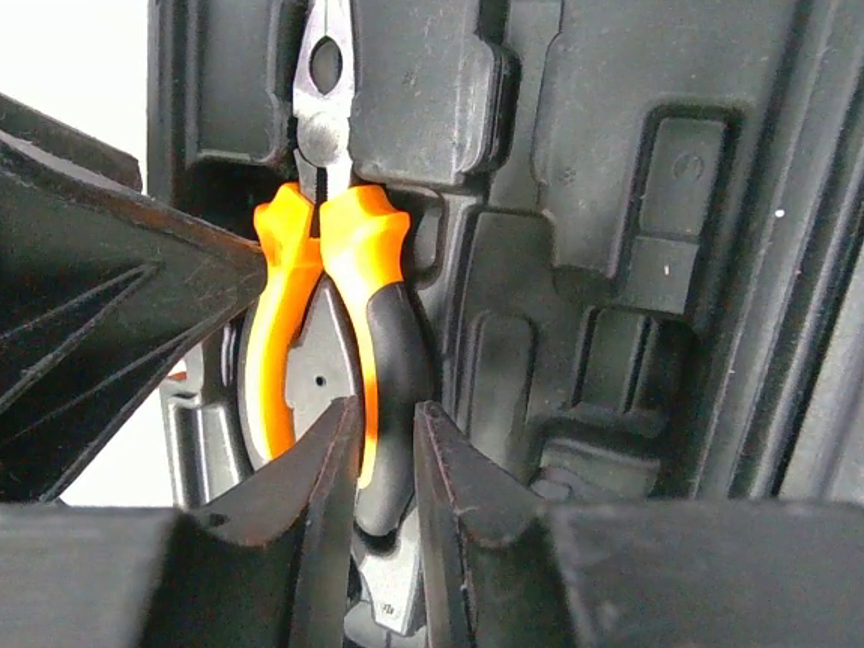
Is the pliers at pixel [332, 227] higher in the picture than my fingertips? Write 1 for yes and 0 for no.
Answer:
1
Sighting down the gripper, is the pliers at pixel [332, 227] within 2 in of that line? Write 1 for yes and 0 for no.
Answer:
1
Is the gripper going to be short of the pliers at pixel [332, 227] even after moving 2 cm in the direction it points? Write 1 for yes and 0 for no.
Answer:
1
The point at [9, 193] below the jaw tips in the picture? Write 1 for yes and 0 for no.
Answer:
0
